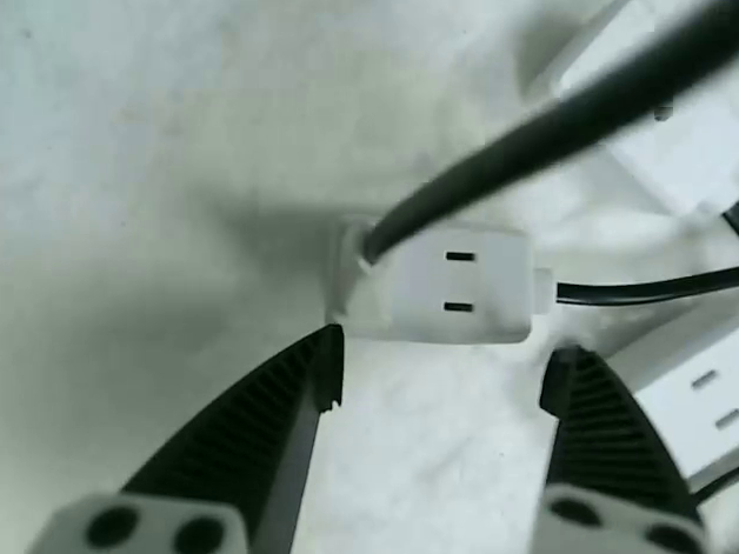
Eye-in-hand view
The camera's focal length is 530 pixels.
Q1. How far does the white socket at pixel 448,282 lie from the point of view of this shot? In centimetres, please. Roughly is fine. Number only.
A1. 13

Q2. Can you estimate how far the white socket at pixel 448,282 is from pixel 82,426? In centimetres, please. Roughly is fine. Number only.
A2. 10

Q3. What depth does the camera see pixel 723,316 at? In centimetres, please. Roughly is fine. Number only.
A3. 14

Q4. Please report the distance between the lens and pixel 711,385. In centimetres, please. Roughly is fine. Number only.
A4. 13

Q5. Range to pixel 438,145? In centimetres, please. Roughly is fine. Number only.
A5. 14

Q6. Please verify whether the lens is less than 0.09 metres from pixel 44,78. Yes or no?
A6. No.

